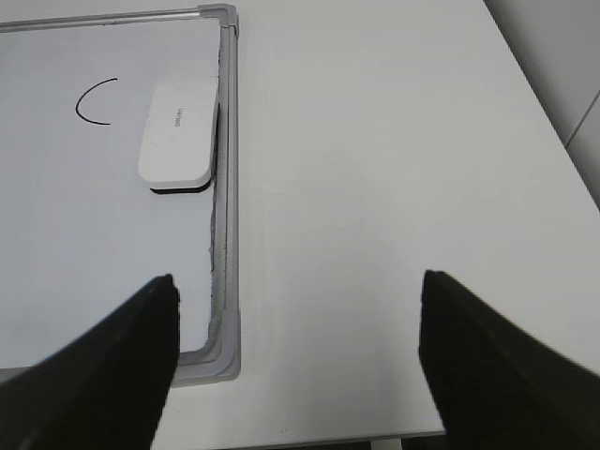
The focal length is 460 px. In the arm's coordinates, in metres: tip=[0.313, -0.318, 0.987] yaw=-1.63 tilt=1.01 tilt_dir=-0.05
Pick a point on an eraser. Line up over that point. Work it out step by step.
Eraser: pixel (178, 134)
Going straight down, the gripper lands at: (299, 423)
Offset right in the picture ~ -0.102 m
Offset up in the picture ~ 0.232 m
Picture right, in the arm's axes = (cos(yaw), sin(yaw)) = (cos(-1.63), sin(-1.63)) = (-0.059, -0.998)
Picture up, in the arm's axes = (-sin(yaw), cos(yaw)) = (0.998, -0.059)
Move = offset right * picture right + offset up * picture up = -0.102 * (-0.059, -0.998) + 0.232 * (0.998, -0.059) = (0.238, 0.088) m
Goal = tip + move = (0.313, -0.318) + (0.238, 0.088) = (0.551, -0.230) m
Distance to move = sqrt(0.238**2 + 0.088**2) = 0.254 m
Lined up to begin with (within 0.02 m)? 0.254 >= 0.02, so no
